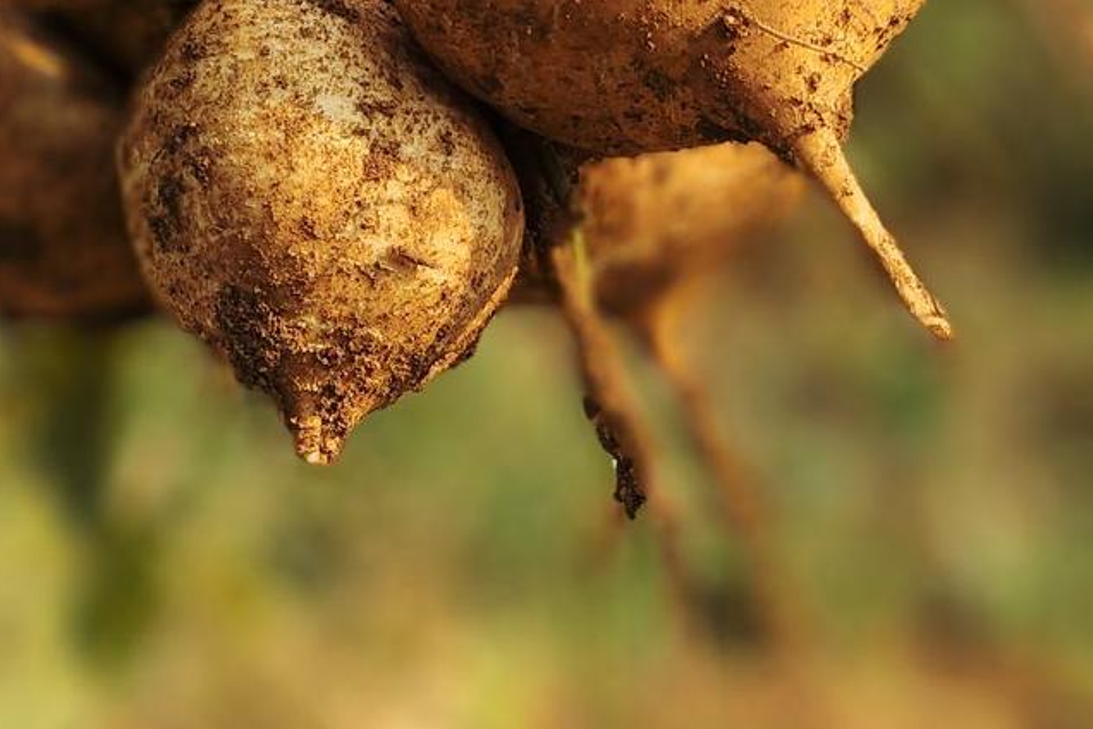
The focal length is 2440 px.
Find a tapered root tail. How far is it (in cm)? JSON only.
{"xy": [868, 226], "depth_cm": 35.0}
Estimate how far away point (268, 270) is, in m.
0.37
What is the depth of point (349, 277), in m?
0.36
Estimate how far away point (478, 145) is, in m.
0.38
